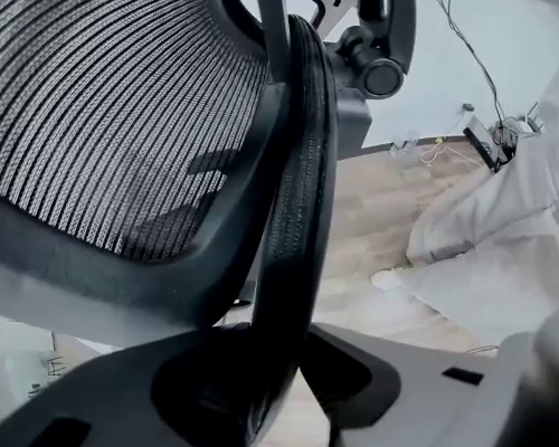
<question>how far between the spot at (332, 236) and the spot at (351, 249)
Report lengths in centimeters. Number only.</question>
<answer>13.3</answer>
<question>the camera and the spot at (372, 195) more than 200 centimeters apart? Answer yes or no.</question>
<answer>No.</answer>
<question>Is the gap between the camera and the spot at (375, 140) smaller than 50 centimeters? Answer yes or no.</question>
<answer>No.</answer>
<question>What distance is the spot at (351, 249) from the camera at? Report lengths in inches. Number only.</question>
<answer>35.5</answer>
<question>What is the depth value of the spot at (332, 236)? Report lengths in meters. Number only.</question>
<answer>0.955</answer>
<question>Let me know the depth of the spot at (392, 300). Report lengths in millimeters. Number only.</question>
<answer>753</answer>
